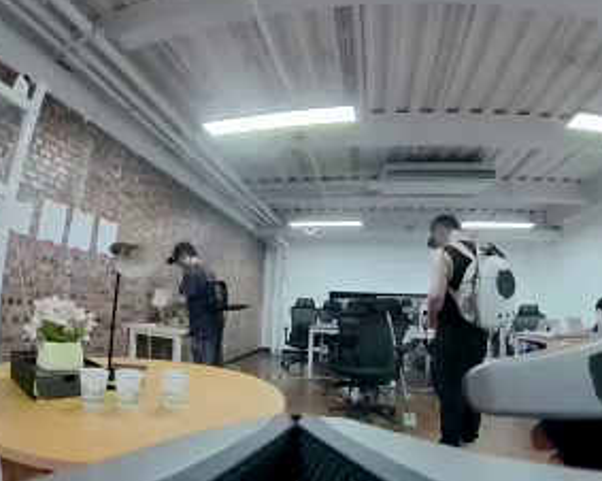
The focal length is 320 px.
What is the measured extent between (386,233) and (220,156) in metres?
3.049

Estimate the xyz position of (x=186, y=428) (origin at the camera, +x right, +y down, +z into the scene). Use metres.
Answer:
(-0.247, 0.407, 0.602)

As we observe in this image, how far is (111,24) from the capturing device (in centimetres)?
176.1

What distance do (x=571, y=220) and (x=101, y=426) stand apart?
6.453m

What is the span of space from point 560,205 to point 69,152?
678.2 centimetres

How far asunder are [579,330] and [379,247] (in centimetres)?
327.1

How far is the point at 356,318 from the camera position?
3202 mm

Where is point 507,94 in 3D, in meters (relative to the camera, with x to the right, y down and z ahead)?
(1.869, -1.336, 2.517)

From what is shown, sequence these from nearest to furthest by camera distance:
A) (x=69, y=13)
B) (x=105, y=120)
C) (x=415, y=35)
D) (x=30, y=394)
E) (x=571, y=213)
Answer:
1. (x=30, y=394)
2. (x=69, y=13)
3. (x=415, y=35)
4. (x=105, y=120)
5. (x=571, y=213)

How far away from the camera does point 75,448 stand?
433 millimetres

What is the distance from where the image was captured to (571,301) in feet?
14.336

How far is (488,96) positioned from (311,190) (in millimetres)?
2559

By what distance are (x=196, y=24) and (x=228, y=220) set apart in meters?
3.318

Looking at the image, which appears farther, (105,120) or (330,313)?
(330,313)

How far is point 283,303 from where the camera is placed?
222.70 inches

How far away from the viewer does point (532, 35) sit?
1.820 m

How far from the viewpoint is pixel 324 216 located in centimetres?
553.6

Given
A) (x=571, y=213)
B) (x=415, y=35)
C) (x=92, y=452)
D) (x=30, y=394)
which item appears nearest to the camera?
(x=92, y=452)

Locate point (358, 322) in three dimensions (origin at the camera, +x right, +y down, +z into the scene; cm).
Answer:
(57.7, 81.6, 310.8)

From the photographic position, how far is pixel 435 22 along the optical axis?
1915 mm

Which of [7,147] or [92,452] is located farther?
[7,147]

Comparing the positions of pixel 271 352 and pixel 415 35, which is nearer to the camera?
pixel 415 35

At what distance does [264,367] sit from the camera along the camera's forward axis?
466.9cm
